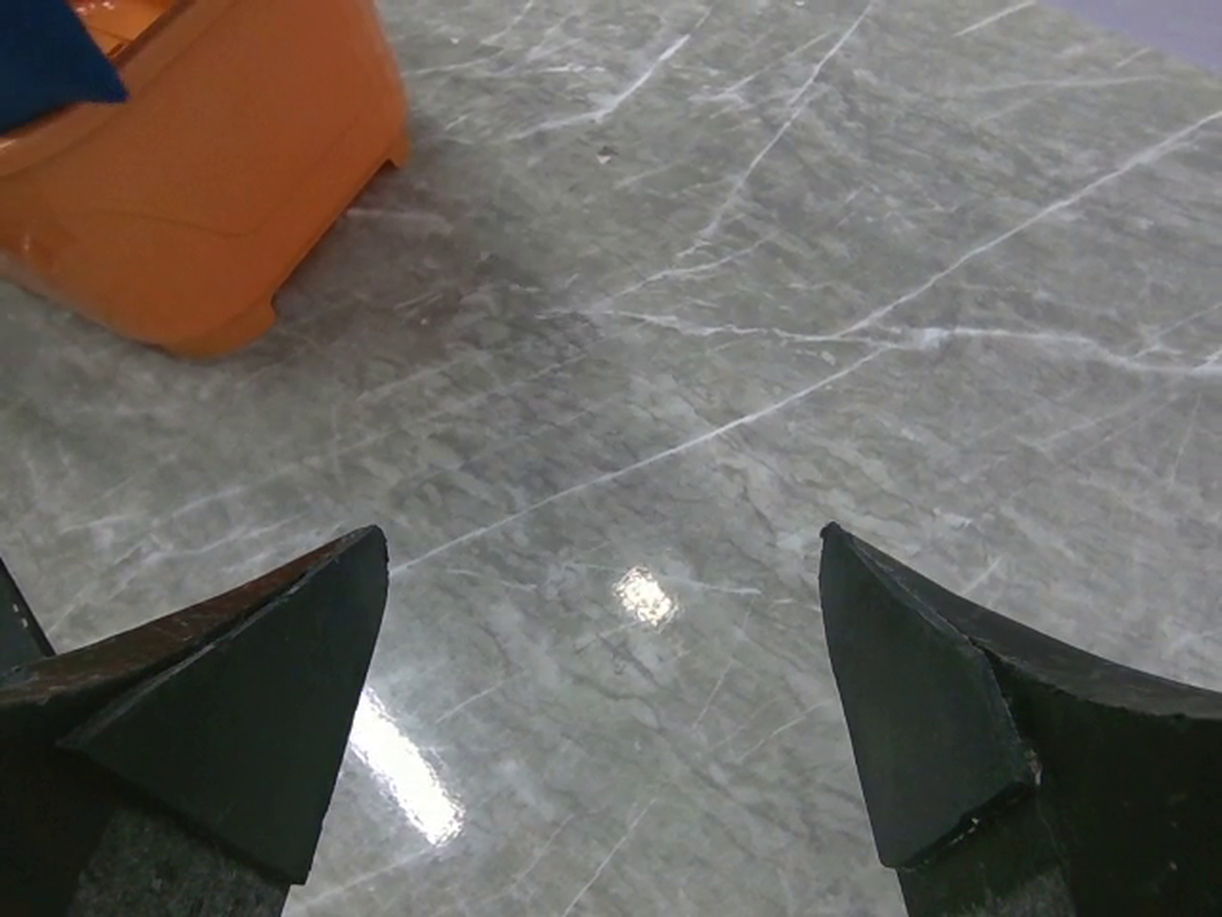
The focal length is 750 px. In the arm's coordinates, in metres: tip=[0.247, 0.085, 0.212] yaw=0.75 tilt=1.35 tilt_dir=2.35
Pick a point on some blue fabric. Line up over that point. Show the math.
Blue fabric: at (52, 65)
Going straight down, the gripper lands at: (668, 708)
Offset right in the image ≈ -0.211 m
Offset up in the image ≈ 0.201 m
Image right, in the arm's axes = (cos(yaw), sin(yaw)) = (cos(0.75), sin(0.75)) = (0.732, 0.682)
Image up, in the arm's axes = (-sin(yaw), cos(yaw)) = (-0.682, 0.732)
Move = offset right · image right + offset up · image up = -0.211 · (0.732, 0.682) + 0.201 · (-0.682, 0.732) = (-0.292, 0.003) m
Target = tip + move = (0.247, 0.085) + (-0.292, 0.003) = (-0.045, 0.088) m
Length of the move = √((-0.292)² + 0.003²) = 0.292 m
Lined up before the move (within 0.02 m)? 0.292 ≥ 0.02, so no
